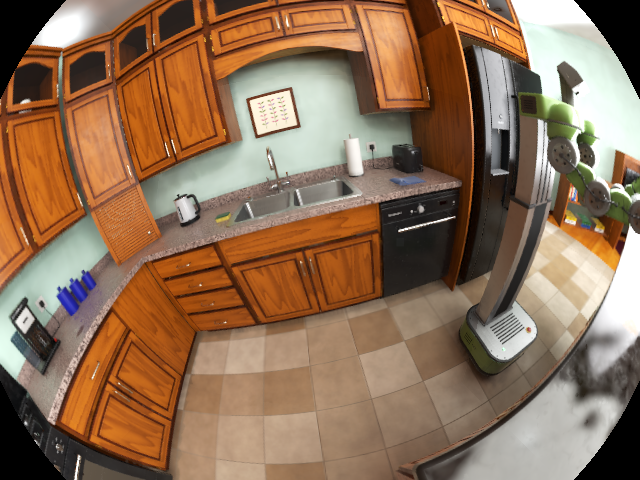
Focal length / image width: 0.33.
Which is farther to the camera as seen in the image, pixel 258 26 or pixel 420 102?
pixel 420 102

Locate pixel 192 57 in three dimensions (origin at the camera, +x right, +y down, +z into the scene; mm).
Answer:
(-782, -1120, 770)

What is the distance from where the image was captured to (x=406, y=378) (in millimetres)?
1010

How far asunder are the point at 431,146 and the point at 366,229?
0.85 meters

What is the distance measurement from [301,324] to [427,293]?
1058mm

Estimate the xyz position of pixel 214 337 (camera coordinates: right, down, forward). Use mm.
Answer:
(-923, 853, 1547)

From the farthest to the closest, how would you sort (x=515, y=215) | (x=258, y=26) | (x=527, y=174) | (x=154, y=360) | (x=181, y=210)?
(x=181, y=210) > (x=154, y=360) > (x=258, y=26) > (x=515, y=215) > (x=527, y=174)

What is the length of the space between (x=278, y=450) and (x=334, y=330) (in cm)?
94.4

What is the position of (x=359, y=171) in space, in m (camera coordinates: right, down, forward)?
(0.290, -0.503, 1.473)

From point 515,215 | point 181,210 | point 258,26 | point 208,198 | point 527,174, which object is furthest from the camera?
point 208,198

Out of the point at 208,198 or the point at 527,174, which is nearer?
the point at 527,174

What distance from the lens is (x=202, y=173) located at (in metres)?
1.47

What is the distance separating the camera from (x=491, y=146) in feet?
2.84

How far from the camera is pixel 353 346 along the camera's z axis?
1.31 m

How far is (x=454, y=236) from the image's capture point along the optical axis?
1.32 meters

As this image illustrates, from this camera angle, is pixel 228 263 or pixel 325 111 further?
pixel 325 111

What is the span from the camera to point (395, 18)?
2.518 feet

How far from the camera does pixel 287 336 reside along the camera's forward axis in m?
1.48

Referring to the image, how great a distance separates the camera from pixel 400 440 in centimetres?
68.7

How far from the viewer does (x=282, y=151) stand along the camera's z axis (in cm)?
149.2

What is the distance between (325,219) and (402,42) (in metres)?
1.32

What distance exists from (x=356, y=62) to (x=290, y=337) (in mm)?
2068

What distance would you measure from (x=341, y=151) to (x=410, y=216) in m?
0.76
